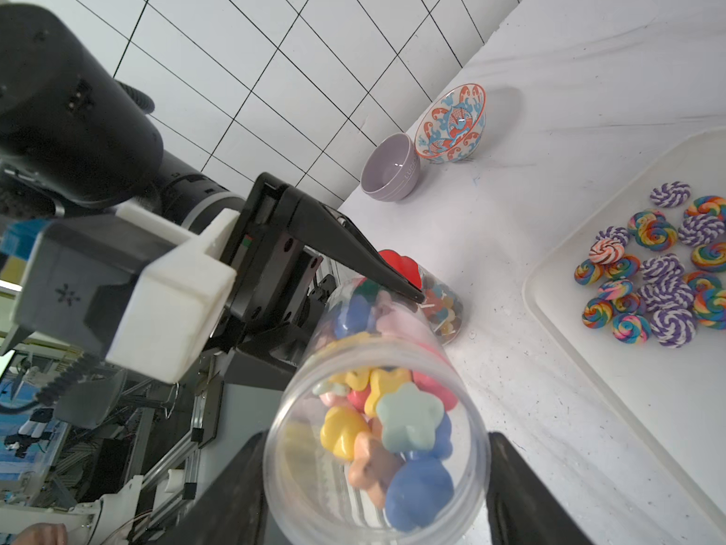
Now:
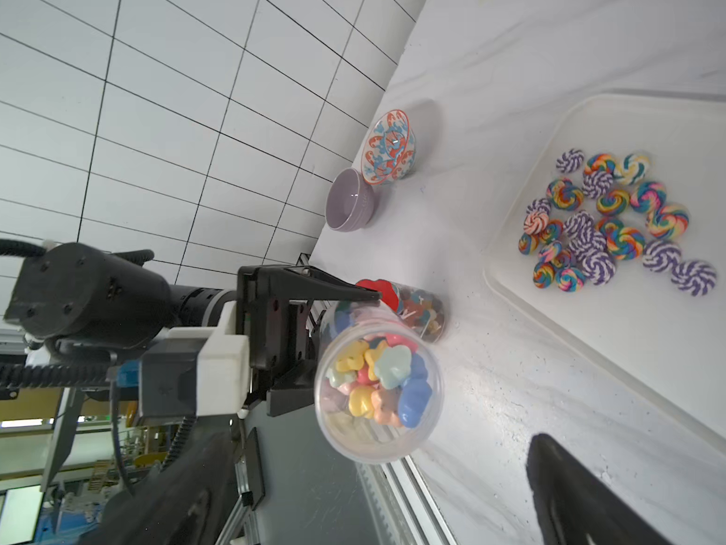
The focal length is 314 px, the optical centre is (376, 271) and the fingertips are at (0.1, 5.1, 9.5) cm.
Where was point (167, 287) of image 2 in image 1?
[160, 148]
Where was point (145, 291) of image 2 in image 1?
[123, 131]
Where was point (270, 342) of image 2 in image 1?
[261, 288]
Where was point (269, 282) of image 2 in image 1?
[294, 211]
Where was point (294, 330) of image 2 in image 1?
[296, 283]
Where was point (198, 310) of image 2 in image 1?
[186, 200]
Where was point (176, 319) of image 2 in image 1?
[156, 197]
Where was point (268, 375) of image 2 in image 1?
[241, 326]
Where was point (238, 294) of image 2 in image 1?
[247, 205]
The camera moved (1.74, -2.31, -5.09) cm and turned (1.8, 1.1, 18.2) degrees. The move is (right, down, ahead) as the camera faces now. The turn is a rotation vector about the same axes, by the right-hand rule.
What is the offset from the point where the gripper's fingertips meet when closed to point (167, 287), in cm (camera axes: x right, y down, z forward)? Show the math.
In image 1: (160, 148)
Lens distortion: small, but non-square pixels can throw off triangulation
Depth by eye ≈ 24.0 cm
Right of the camera = (x − centre x) × depth / focal length = (167 − 376) × 24.0 / 314 = -16.0 cm
Down from the camera = (y − centre y) × depth / focal length = (287 − 271) × 24.0 / 314 = 1.2 cm
Offset = (right, down, depth) − fingertips = (-16.0, 1.2, 24.0) − (0.1, 5.1, 9.5) = (-16.1, -3.9, 14.5) cm
Between the fingers? no
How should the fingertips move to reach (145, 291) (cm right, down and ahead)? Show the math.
In image 1: (123, 131)
Lens distortion: small, but non-square pixels can throw off triangulation
Depth by eye ≈ 21.7 cm
Right of the camera = (x − centre x) × depth / focal length = (145 − 376) × 21.7 / 314 = -16.0 cm
Down from the camera = (y − centre y) × depth / focal length = (291 − 271) × 21.7 / 314 = 1.4 cm
Offset = (right, down, depth) − fingertips = (-16.0, 1.4, 21.7) − (0.1, 5.1, 9.5) = (-16.1, -3.7, 12.2) cm
Between the fingers? no
